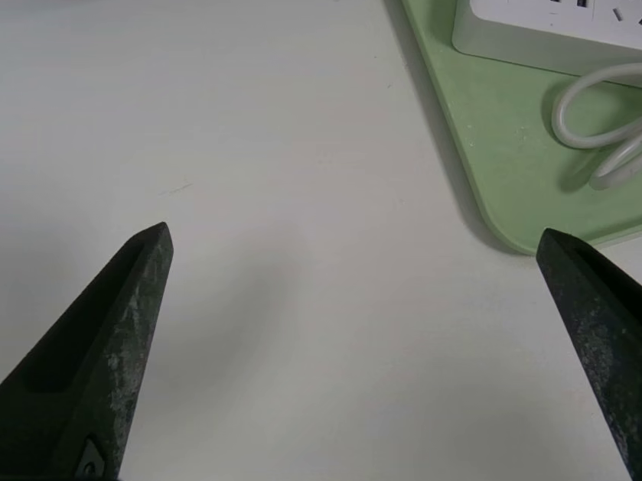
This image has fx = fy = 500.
Operator: How far away does pixel x=510, y=442 sit from the point where this was shot?
Robot: 0.241 m
Operator: How far away does pixel x=311, y=255 sit from the point where this was shot?
Robot: 0.257 m
Operator: How far away does pixel x=161, y=238 sit from the point where this was shot?
Robot: 0.117 m
Operator: How far away does pixel x=574, y=447 sit from the point where this was shot?
Robot: 0.241 m
Operator: How far away does pixel x=158, y=11 sit from the point where this was shot?
Robot: 0.284 m
